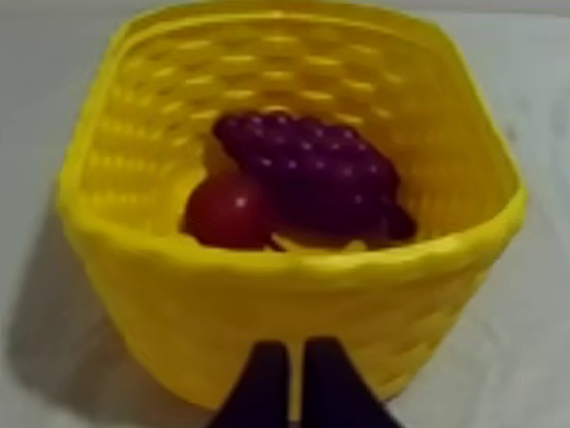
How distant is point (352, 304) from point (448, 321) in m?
0.060

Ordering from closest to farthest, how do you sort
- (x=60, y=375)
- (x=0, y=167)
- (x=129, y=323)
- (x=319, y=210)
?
(x=129, y=323)
(x=60, y=375)
(x=319, y=210)
(x=0, y=167)

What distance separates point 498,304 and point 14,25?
1.711ft

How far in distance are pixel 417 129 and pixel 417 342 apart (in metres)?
0.152

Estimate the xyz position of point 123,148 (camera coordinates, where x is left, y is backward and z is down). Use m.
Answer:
(0.081, -0.368, -0.033)

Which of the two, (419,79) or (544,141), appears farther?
(544,141)

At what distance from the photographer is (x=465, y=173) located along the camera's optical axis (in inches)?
13.37

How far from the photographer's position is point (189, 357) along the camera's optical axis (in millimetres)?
284

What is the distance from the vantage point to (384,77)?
42.2 cm

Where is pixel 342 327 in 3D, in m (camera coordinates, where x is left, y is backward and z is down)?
(-0.020, -0.258, 0.040)

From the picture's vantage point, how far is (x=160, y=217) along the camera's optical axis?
0.411 meters

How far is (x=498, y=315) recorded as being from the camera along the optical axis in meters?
0.365

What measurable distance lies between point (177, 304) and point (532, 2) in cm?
54.3

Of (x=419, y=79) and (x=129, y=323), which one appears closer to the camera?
(x=129, y=323)

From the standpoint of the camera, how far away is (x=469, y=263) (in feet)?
0.840

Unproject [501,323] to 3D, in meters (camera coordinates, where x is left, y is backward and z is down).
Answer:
(-0.109, -0.362, 0.056)

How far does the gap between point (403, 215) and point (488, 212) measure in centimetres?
9.9

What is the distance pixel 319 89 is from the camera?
0.441 meters

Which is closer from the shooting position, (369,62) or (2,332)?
(2,332)

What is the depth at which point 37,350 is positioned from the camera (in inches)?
13.71

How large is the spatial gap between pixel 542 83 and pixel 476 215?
27.8cm

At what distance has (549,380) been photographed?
33.2 cm

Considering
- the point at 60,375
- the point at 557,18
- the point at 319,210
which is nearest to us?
the point at 60,375
